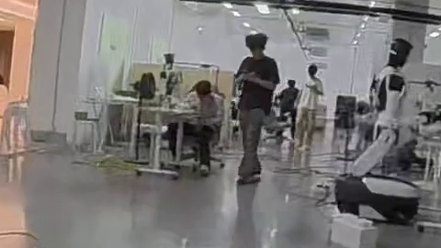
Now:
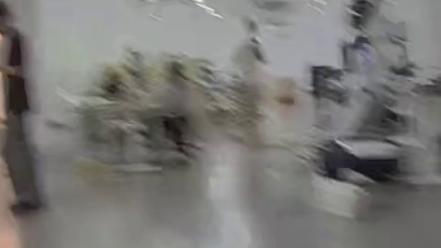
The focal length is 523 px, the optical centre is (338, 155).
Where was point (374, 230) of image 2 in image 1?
out of view
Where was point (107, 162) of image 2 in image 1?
[126, 159]
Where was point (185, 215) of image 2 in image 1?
[194, 223]
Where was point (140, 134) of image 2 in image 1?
[162, 138]
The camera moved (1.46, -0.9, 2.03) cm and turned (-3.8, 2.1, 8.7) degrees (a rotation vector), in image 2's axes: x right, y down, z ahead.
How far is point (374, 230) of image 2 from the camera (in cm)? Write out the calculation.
Match in image 1: out of view, so can't triangulate
Estimated depth ≈ 314.6 cm
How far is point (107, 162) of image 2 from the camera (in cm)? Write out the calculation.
Match in image 1: (126, 159)
Lens distortion: too large to triangulate
Estimated depth ≈ 593.0 cm
